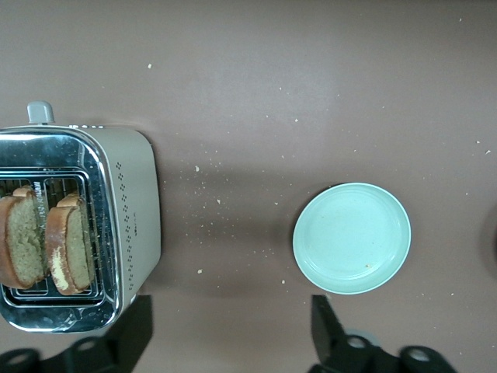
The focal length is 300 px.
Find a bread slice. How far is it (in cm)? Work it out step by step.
Pixel: (23, 259)
Opposite edges: (23, 186), (23, 288)
Span in pixels = 288 - 186 = 102 px
Real span ≈ 10.8 cm
Distance from the camera = focal length × real span / span in pixels = 300 × 10.8 / 102 = 31.8 cm
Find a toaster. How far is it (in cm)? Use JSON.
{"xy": [106, 163], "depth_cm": 32.9}
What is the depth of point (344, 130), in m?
0.490
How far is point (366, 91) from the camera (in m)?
0.477
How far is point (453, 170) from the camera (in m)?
0.502
